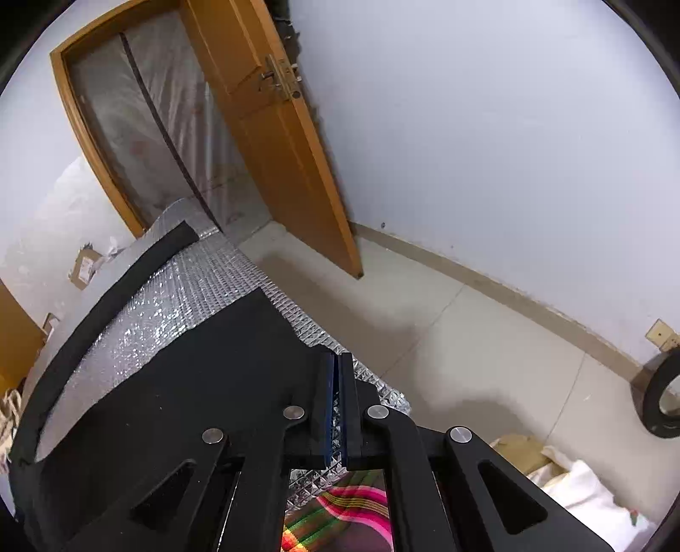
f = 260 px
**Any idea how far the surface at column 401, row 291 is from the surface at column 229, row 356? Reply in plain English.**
The estimated distance from the surface at column 229, row 356 to the surface at column 401, row 291 is 97.3 centimeters.

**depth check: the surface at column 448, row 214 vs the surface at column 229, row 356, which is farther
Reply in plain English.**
Comparing the surface at column 229, row 356 and the surface at column 448, row 214, the more distant object is the surface at column 448, row 214.

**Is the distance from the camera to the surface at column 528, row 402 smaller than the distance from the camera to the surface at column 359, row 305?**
yes

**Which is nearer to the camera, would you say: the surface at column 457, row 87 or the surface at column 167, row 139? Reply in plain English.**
Between the surface at column 457, row 87 and the surface at column 167, row 139, the one closer to the camera is the surface at column 457, row 87.

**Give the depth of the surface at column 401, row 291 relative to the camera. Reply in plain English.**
The distance between the lens and the surface at column 401, row 291 is 107.6 centimeters.

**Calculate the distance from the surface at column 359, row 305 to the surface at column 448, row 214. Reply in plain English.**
The actual distance between the surface at column 359, row 305 and the surface at column 448, row 214 is close to 51.3 centimeters.

